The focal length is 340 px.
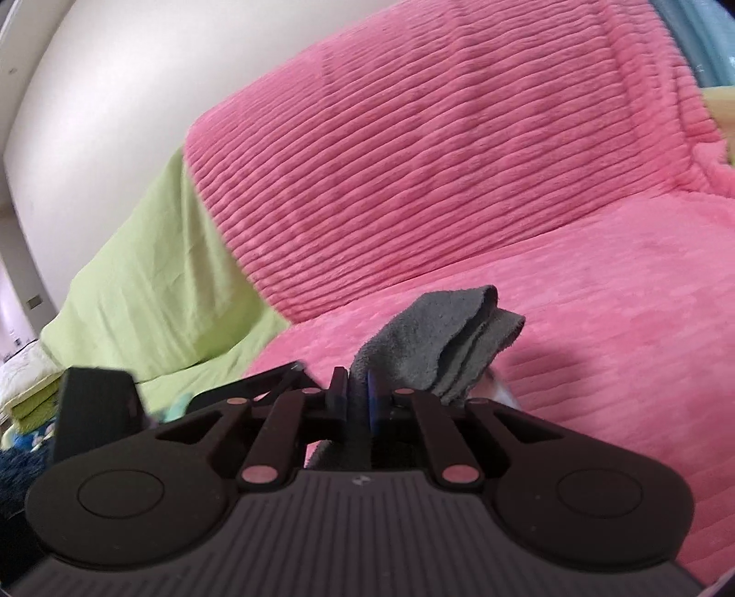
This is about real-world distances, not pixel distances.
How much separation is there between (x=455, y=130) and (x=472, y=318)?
34.9 centimetres

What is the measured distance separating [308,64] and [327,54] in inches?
1.36

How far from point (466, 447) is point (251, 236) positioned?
0.557 meters

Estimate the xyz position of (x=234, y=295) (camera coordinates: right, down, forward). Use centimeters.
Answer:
(-26.4, -0.5, 67.5)

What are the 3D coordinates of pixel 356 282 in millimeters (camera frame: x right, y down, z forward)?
(-10, -25, 549)

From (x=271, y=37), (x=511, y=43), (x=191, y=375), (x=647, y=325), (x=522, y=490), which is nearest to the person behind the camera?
(x=522, y=490)

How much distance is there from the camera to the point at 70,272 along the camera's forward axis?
1.095 m

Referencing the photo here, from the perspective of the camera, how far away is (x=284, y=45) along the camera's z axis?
59.5 cm

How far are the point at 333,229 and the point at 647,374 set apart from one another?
45.0 centimetres

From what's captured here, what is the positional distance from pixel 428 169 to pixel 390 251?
135 mm

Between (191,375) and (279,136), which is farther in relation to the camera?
(191,375)

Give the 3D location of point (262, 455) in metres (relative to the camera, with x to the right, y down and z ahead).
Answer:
(-0.020, 0.032, 0.061)

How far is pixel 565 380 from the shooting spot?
0.214 m

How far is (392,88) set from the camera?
410 millimetres

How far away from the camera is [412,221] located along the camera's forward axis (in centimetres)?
47.7

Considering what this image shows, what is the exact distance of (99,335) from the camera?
93.6 centimetres

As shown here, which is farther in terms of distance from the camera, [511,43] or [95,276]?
[95,276]

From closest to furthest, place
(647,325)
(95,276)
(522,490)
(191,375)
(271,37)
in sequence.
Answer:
(522,490) < (647,325) < (271,37) < (191,375) < (95,276)

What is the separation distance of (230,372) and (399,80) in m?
0.598

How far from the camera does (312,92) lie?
0.443 metres

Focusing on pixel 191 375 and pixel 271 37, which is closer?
pixel 271 37

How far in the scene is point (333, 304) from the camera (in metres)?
0.582

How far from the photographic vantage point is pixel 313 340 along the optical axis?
1.661 ft
